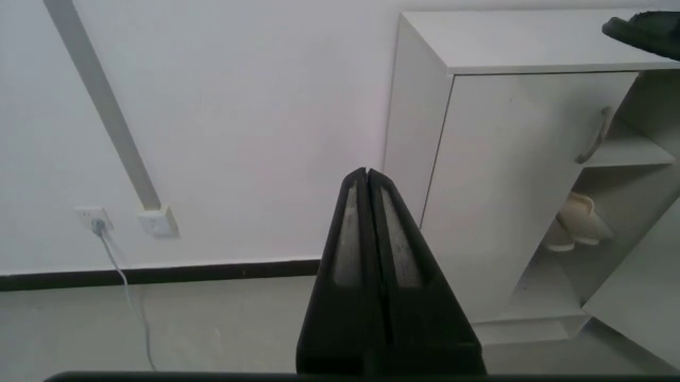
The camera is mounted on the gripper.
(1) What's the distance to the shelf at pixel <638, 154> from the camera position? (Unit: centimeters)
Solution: 71.9 cm
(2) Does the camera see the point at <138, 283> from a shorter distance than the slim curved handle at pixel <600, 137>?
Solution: No
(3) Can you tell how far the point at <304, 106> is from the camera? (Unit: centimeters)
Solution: 80.0 cm
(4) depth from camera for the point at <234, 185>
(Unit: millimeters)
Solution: 928 mm
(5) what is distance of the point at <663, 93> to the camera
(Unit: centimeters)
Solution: 72.6 cm
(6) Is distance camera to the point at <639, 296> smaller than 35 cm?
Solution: No
